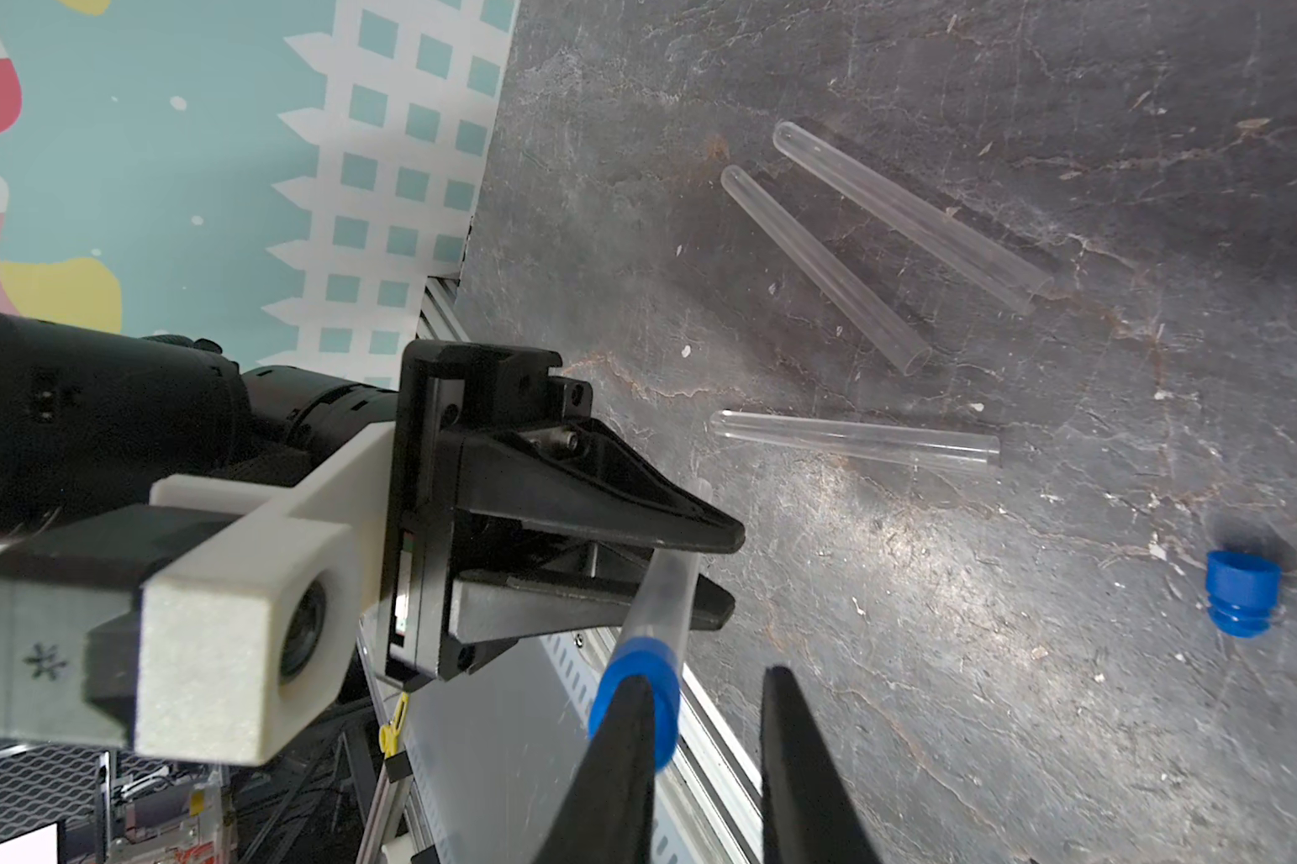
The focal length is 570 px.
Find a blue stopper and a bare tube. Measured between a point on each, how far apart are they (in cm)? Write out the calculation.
Blue stopper: at (1241, 576), depth ≈ 16.4 cm
Bare tube: at (922, 447), depth ≈ 24.3 cm
Gap in the image plane ≈ 6.8 cm
Depth gap = 24.3 − 16.4 = 7.9 cm
Distance = √(gap in the image plane² + depth gap²) = √(6.8² + 7.9²) = 10.4 cm
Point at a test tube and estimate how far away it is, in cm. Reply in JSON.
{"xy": [956, 244], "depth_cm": 23.2}
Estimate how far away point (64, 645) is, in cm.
9.2
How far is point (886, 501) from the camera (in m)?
0.255
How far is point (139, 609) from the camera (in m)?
0.093
